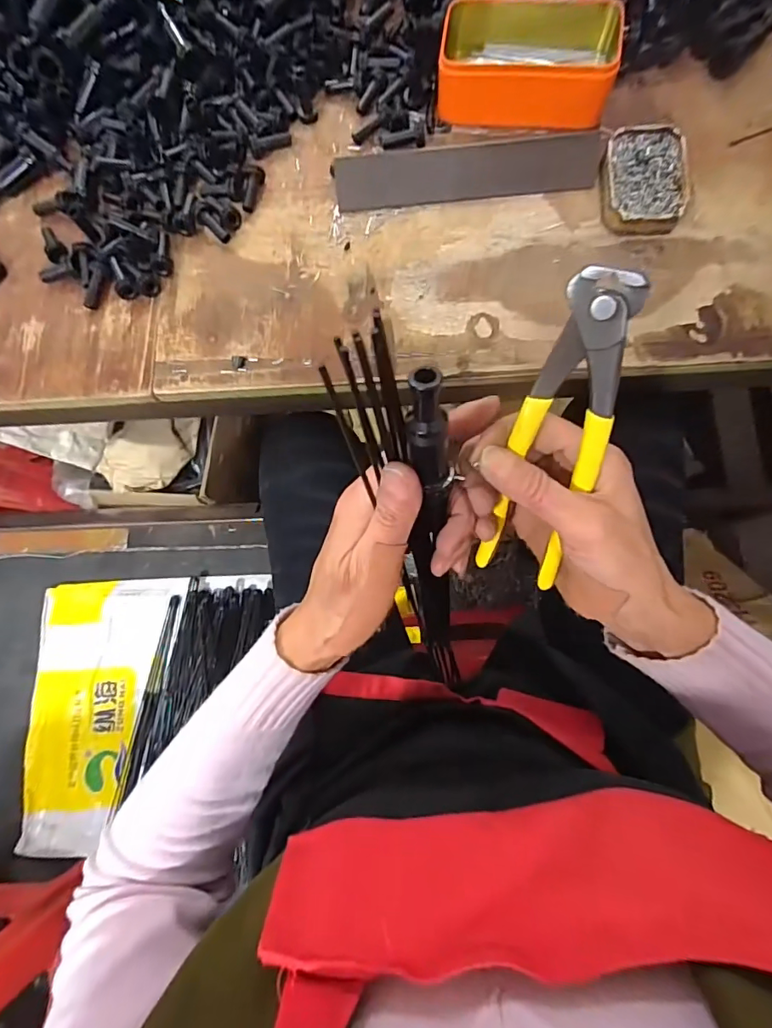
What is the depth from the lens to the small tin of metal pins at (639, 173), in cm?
40.1
